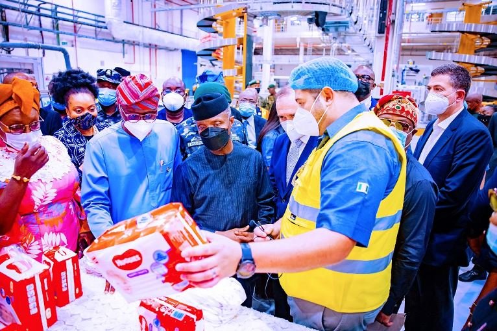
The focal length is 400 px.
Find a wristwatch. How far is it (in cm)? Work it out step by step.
Position in the image: (246, 263)
Opposite edges: (244, 278), (246, 243)
Apparent size = √((246 − 244)² + (278 − 243)²) = 35 px
Actual size ≈ 8.5 cm
Distance from the camera = focal length × actual size / apparent size = 400 × 8.5 / 35 = 97.1 cm
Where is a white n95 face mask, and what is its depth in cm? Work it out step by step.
Position in the image: (307, 121)
Opposite edges: (302, 135), (321, 91)
Apparent size = √((321 − 302)² + (135 − 91)²) = 48 px
Actual size ≈ 16.3 cm
Distance from the camera = focal length × actual size / apparent size = 400 × 16.3 / 48 = 135.8 cm
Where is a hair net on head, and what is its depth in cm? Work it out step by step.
Position in the image: (324, 75)
Opposite edges: (290, 74), (357, 78)
Apparent size = √((357 − 290)² + (78 − 74)²) = 67 px
Actual size ≈ 21.0 cm
Distance from the camera = focal length × actual size / apparent size = 400 × 21.0 / 67 = 125.4 cm
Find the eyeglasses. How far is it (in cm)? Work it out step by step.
Position in the image: (140, 117)
Opposite edges: (124, 117), (156, 117)
Apparent size = 156 − 124 = 32 px
Actual size ≈ 14.0 cm
Distance from the camera = focal length × actual size / apparent size = 400 × 14.0 / 32 = 175.0 cm
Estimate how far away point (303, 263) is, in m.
1.00
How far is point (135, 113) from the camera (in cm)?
177.3
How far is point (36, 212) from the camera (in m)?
1.59
